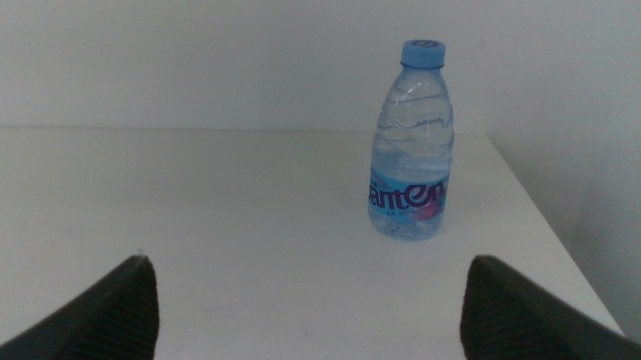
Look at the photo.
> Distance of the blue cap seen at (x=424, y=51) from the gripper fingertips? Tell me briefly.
roughly 0.299 metres
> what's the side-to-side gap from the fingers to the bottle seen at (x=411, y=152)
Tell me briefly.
Maybe 0.095 metres to the right.
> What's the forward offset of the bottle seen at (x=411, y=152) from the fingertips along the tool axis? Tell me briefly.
Around 0.283 metres to go.
